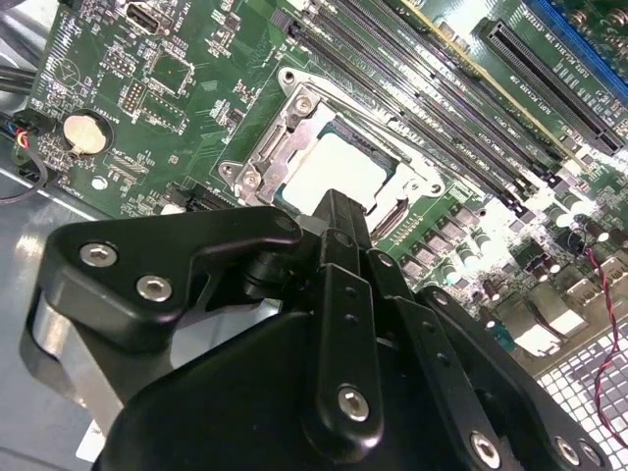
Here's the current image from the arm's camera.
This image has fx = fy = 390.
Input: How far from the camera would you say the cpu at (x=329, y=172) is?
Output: 20 cm
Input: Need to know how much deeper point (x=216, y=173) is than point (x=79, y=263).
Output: 14 cm
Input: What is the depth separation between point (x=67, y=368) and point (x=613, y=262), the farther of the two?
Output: 14 cm
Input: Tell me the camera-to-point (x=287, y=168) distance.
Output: 20 cm
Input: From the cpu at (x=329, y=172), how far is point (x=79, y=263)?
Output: 14 cm
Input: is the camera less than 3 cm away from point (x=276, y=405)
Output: no
